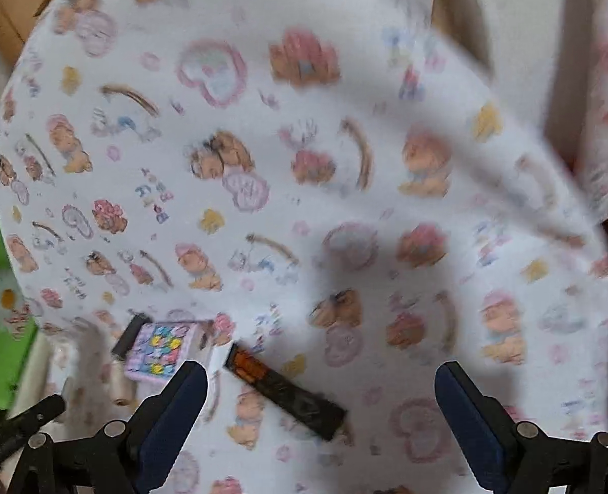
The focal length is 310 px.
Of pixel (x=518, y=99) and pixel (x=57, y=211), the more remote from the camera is pixel (x=518, y=99).
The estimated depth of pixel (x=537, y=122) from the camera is 238 millimetres.
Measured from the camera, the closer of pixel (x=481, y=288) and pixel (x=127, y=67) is pixel (x=127, y=67).
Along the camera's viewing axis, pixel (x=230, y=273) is 219 millimetres out.
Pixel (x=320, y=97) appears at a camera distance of 129 millimetres.
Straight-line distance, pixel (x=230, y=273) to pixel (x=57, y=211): 159 millimetres.
